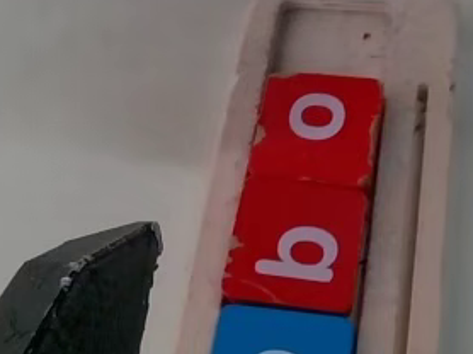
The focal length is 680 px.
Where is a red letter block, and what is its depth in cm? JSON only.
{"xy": [317, 135], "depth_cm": 16.9}
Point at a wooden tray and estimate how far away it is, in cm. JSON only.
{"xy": [388, 36], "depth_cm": 19.1}
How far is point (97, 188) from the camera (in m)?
0.180
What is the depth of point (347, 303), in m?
0.152
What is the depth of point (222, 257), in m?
0.163
